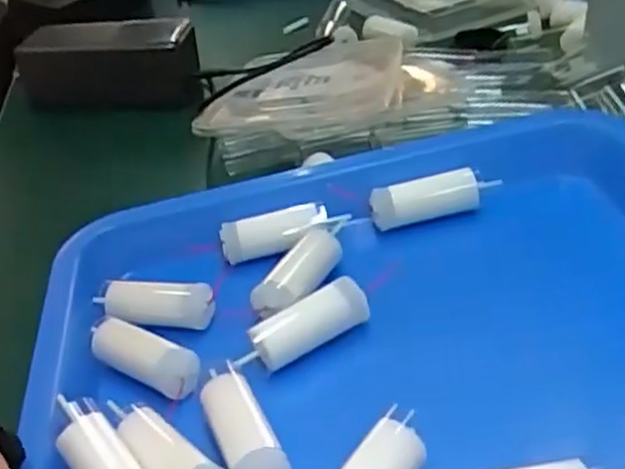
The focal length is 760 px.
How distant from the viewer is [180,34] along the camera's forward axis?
0.538 meters

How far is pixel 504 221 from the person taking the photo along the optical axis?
38.3 cm

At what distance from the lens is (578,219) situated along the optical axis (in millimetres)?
371

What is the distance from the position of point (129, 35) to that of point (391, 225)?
27.7cm

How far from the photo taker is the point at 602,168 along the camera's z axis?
0.372m

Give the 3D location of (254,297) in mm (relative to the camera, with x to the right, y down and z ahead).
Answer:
(-26, 28, 334)

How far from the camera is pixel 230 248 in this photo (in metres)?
0.370

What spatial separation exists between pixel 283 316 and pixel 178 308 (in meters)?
0.053

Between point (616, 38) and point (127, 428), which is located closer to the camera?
point (127, 428)

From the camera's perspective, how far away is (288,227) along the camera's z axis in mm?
371

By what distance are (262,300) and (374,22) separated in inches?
13.85

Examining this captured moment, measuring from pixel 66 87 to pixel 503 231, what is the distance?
341mm

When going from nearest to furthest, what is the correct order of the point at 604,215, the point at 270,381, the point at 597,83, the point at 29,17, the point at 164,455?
the point at 164,455 → the point at 270,381 → the point at 604,215 → the point at 597,83 → the point at 29,17

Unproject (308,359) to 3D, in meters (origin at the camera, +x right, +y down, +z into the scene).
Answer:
(-0.002, 0.052, 0.318)

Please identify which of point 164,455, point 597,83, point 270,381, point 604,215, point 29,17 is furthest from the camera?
point 29,17

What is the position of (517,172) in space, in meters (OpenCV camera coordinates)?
(0.099, -0.030, 0.386)

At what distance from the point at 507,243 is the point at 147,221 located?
6.97 inches

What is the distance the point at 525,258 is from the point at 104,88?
0.332 metres

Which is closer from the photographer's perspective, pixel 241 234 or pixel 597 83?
pixel 241 234

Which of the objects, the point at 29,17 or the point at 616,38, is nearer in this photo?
the point at 616,38

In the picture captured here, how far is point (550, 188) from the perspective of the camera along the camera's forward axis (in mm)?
383

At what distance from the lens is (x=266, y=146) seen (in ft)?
1.513

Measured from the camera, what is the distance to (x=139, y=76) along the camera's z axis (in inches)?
21.44
